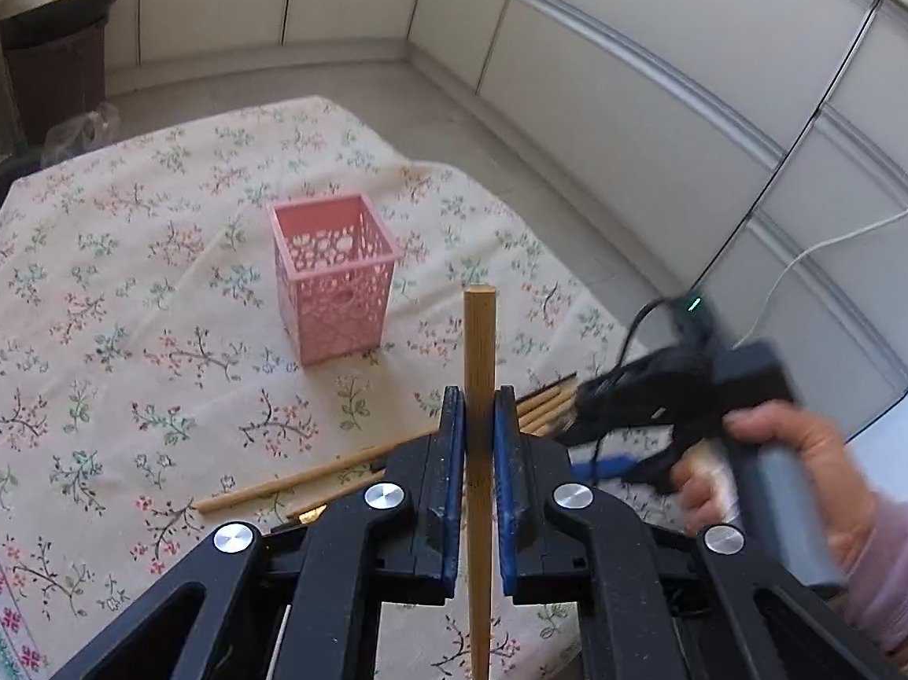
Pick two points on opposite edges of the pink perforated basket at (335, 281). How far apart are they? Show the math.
True size ≈ 12.0 cm
Edge pixels: (329, 196), (348, 355)
Size in the image = √((348 − 329)² + (355 − 196)²) = 160 px
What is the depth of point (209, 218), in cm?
40.6
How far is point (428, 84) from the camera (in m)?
1.356
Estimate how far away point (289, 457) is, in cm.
29.6
